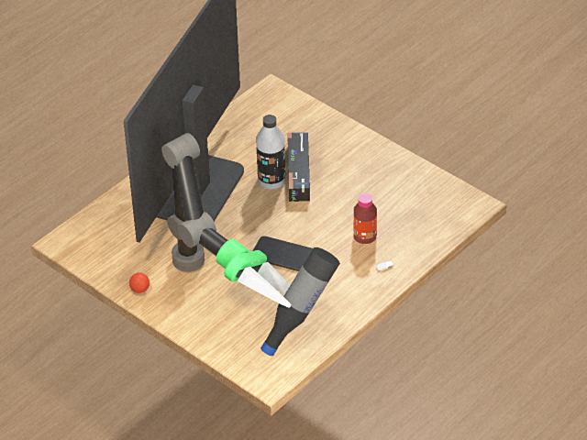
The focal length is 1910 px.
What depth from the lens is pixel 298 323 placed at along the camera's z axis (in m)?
3.71

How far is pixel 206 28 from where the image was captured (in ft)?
13.21

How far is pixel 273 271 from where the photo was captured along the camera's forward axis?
3.77m

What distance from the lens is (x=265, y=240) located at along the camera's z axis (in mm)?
4070

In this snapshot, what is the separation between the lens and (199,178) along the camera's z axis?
4.13 metres

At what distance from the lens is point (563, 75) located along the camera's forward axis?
550.0cm

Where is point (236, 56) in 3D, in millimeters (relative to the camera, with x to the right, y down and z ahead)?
(-127, -363, 4242)

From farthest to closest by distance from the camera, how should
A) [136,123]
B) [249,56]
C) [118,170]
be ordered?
[249,56] → [118,170] → [136,123]

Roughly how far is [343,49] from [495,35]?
453mm

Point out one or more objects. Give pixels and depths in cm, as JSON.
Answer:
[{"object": "monitor", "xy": [182, 109], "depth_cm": 401.0}]

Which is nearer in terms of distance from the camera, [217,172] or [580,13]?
[217,172]

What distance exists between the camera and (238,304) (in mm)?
3946

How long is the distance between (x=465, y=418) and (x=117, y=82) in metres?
1.58

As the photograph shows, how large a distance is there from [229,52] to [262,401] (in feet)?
2.79

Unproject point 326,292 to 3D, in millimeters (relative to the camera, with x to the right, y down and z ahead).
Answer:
(69, 151, 3966)

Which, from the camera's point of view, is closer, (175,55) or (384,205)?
(175,55)

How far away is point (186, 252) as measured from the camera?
399.4 cm

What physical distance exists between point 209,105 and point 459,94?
1.45 metres
